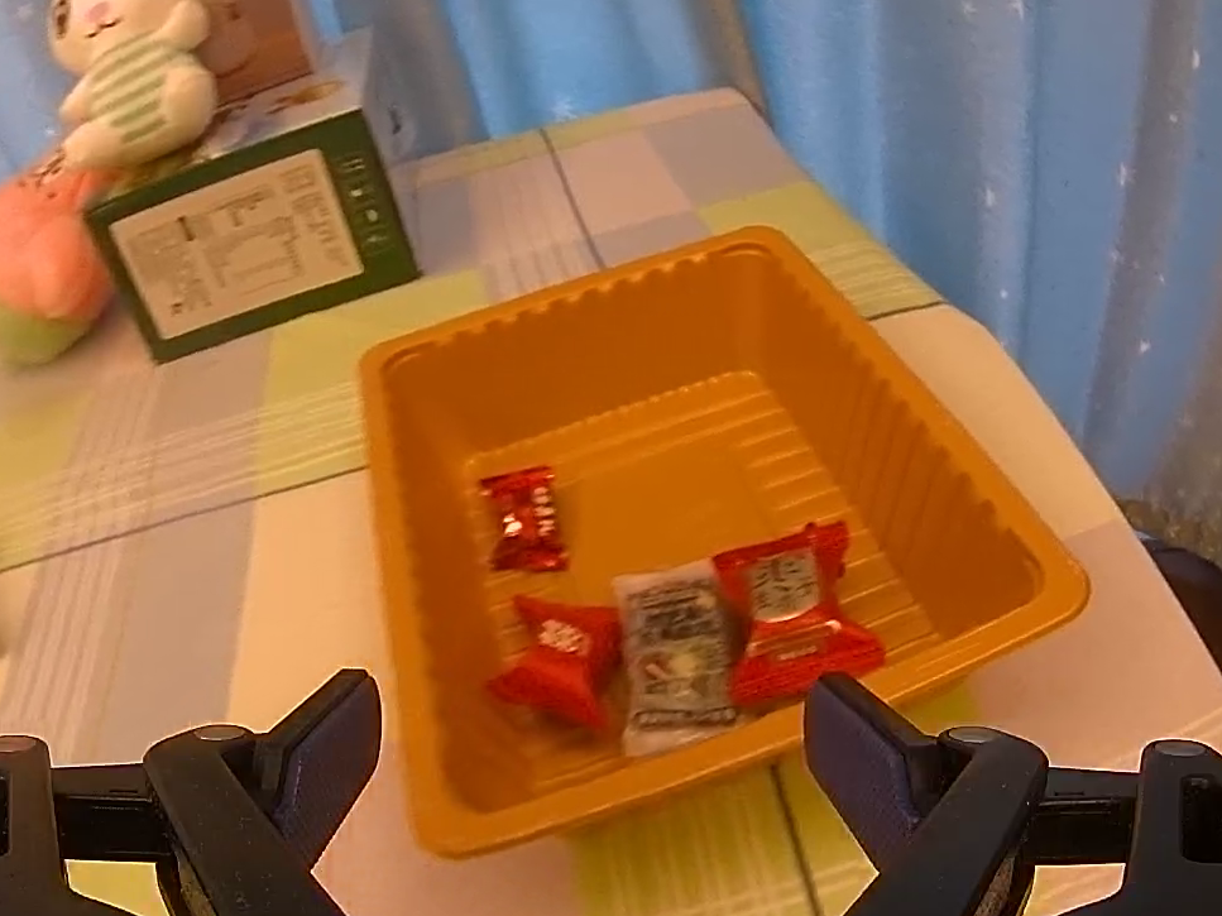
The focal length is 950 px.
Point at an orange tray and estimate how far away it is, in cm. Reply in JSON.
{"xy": [704, 394], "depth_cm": 47.2}
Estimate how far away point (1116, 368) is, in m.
1.030
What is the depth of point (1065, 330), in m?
0.988
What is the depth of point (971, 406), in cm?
42.5
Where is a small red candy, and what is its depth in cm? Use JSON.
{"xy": [570, 657], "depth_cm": 33.6}
